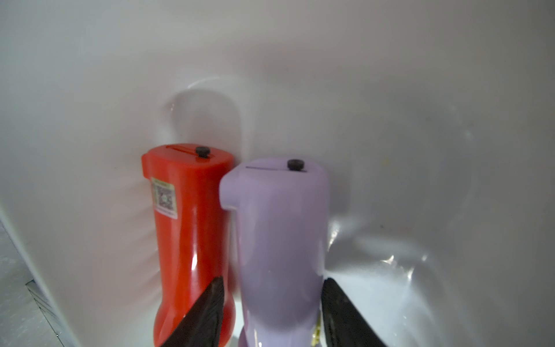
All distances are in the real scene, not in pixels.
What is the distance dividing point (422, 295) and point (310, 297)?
0.171 feet

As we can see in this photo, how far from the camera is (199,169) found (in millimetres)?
76

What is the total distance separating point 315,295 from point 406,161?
0.195 feet

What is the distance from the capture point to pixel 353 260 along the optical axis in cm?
9.4

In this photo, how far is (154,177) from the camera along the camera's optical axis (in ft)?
0.27

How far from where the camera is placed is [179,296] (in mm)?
96

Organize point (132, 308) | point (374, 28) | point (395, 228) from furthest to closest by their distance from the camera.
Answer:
point (132, 308) > point (395, 228) > point (374, 28)

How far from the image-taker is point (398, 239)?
8.2 centimetres

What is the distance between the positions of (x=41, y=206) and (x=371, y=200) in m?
0.13

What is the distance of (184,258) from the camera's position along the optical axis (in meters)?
0.09

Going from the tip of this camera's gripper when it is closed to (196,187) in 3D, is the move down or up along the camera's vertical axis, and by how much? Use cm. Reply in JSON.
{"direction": "up", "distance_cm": 4.6}

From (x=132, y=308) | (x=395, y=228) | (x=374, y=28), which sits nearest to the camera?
(x=374, y=28)

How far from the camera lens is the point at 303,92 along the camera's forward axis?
7.4 centimetres

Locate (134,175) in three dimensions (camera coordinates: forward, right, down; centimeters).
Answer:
(10.0, -7.0, 0.0)

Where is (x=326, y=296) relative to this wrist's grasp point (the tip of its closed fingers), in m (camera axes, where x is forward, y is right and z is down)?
(-0.014, 0.022, -0.003)

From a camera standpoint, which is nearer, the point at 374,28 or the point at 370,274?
the point at 374,28

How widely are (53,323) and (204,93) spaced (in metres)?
0.70

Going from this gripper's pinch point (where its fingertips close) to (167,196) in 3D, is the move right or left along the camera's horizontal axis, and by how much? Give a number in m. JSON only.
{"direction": "left", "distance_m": 0.044}

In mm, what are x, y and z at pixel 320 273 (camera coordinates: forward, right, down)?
(78, 20, 37)

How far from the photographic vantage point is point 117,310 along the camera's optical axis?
0.353 ft

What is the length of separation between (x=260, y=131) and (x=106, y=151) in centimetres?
6.8

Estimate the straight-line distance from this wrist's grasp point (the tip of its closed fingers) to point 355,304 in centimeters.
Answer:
4.7

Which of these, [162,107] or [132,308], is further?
[132,308]

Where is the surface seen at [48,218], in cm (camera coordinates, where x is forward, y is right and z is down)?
(7.3, -8.4, 1.5)

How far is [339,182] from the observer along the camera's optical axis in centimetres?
8.3

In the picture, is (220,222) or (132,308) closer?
(220,222)

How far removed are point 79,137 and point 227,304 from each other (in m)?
0.10
